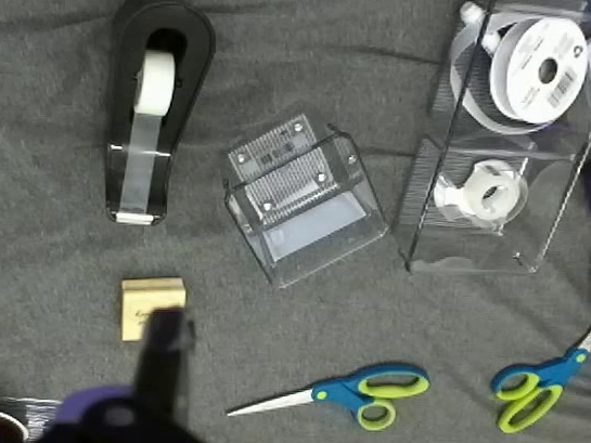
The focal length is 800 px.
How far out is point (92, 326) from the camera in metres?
0.70

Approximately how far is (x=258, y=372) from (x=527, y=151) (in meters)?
0.32

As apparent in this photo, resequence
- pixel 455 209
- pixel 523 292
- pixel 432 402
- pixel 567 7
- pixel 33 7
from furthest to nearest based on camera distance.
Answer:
pixel 432 402 > pixel 523 292 > pixel 455 209 > pixel 567 7 > pixel 33 7

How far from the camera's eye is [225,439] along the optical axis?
2.656 feet

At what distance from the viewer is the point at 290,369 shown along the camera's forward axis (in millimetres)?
782

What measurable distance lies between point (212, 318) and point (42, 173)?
0.21 m

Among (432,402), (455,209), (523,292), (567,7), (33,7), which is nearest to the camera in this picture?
(33,7)

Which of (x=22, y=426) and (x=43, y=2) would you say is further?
(x=22, y=426)

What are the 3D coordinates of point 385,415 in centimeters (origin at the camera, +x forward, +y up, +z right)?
(84.9, -20.9, 9.6)

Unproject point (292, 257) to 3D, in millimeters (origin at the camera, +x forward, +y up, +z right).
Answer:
(697, -32, -3)

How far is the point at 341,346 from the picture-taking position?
78.3 centimetres

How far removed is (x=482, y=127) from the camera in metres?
0.68

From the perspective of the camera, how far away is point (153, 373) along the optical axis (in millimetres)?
127

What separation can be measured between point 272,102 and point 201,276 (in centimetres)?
17.0

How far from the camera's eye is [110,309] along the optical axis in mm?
691

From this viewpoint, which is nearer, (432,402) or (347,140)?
(347,140)

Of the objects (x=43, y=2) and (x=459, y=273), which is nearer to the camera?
(x=43, y=2)

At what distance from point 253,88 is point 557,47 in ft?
0.80

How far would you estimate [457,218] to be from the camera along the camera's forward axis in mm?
725

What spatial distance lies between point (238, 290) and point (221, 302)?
0.062 feet

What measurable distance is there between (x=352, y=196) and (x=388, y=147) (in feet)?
0.17

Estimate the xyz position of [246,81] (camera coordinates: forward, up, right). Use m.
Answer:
(0.616, 0.107, -0.038)

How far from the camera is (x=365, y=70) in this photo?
64.0cm
